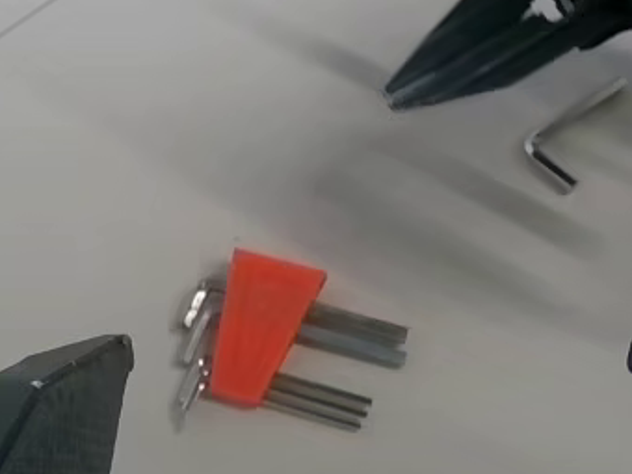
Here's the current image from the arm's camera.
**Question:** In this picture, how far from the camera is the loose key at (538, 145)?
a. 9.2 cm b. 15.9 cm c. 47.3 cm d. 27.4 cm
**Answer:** d. 27.4 cm

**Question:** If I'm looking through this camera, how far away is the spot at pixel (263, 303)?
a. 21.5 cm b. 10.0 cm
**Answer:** a. 21.5 cm

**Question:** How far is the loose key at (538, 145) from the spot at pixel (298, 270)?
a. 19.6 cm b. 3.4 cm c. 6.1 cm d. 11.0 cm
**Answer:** d. 11.0 cm

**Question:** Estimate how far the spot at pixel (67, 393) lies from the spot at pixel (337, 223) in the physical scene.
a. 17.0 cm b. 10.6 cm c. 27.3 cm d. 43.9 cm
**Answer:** a. 17.0 cm

